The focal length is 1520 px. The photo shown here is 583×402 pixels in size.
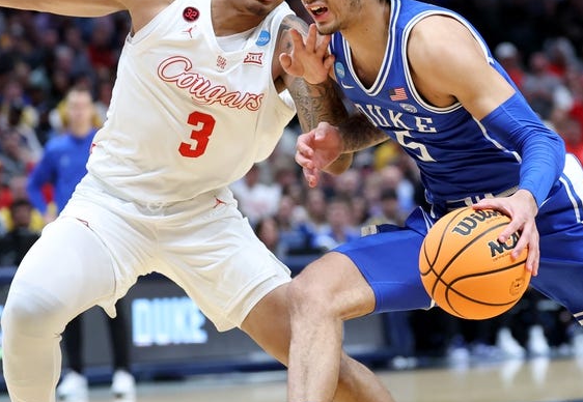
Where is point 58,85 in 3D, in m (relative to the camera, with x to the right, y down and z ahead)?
(-2.38, -1.19, 15.73)

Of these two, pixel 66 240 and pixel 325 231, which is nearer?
pixel 66 240

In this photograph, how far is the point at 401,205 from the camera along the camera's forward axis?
14748 millimetres

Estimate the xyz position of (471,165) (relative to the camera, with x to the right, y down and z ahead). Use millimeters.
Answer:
(567, -113, 4767)

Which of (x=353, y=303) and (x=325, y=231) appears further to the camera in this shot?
(x=325, y=231)

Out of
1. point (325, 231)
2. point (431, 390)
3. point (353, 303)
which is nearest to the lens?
point (353, 303)

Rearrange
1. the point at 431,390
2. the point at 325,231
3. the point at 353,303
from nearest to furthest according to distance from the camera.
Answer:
the point at 353,303 → the point at 431,390 → the point at 325,231

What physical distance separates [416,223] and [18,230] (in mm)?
7699

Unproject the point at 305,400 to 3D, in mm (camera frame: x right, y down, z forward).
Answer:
(40, 559, 4272)

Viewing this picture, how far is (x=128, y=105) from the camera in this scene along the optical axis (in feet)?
17.1

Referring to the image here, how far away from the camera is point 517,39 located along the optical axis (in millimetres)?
21430

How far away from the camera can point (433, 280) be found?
4213mm

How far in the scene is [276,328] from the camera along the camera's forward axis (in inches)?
197

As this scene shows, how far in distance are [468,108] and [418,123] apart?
236 millimetres

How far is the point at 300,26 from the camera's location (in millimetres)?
5109

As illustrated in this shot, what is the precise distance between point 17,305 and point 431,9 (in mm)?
1580

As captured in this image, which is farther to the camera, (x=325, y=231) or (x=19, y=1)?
(x=325, y=231)

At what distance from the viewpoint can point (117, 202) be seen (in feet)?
16.9

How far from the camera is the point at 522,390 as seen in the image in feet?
33.9

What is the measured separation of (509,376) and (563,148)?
7392 millimetres

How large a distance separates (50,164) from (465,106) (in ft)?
23.3

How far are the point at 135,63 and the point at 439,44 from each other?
1.19m

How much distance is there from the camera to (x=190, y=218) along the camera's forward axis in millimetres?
5168
